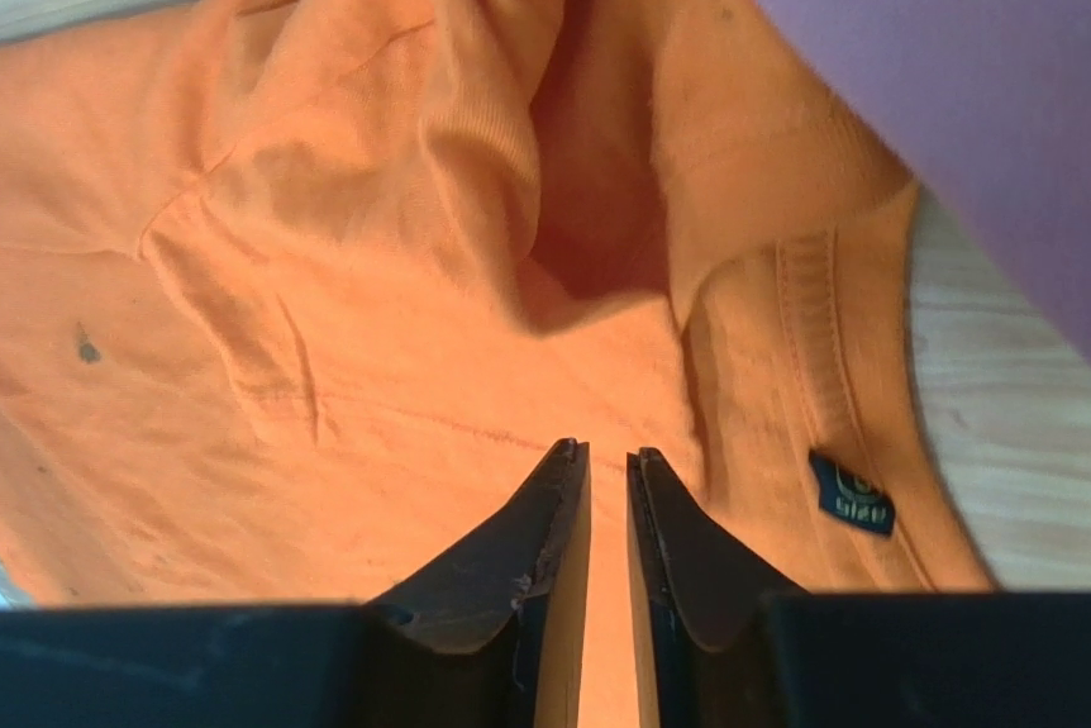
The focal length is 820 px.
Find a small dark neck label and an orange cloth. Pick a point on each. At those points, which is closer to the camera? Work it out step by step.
Small dark neck label: at (849, 496), depth ≈ 17.2 cm
Orange cloth: at (479, 177), depth ≈ 13.8 cm
Depths: 13.8 < 17.2
Closer to the camera: orange cloth
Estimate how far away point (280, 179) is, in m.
0.186
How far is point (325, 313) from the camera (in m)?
0.229
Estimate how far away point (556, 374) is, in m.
0.204
